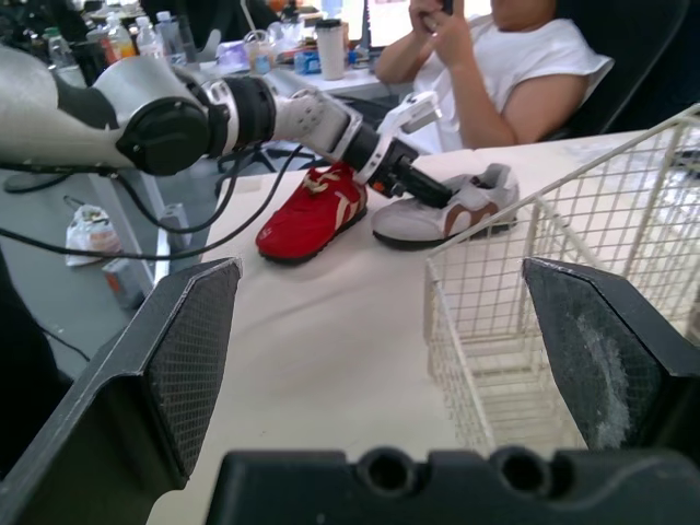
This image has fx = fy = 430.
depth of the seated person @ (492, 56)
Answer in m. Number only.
0.953
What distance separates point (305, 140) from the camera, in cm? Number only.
42.9
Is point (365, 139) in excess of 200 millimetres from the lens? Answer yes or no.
yes
